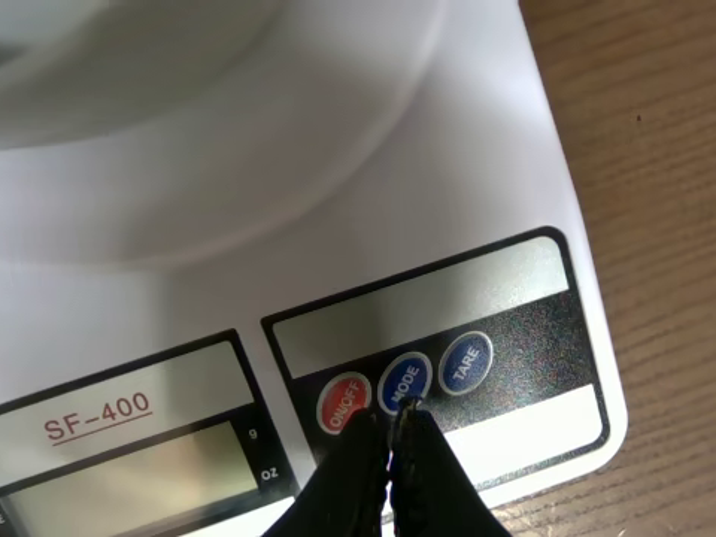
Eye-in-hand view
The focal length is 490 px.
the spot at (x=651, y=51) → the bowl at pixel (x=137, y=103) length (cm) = 12
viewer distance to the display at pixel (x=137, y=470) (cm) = 11
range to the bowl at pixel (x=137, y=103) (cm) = 10
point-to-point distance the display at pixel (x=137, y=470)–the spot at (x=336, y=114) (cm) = 9
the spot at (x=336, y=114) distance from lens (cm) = 10
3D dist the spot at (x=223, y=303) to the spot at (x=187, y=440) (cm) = 3
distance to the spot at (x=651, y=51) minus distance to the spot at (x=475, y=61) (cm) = 2
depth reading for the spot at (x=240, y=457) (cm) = 11
